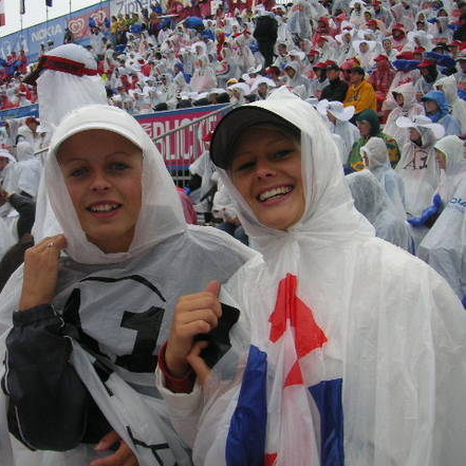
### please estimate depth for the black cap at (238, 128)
77.9 in.

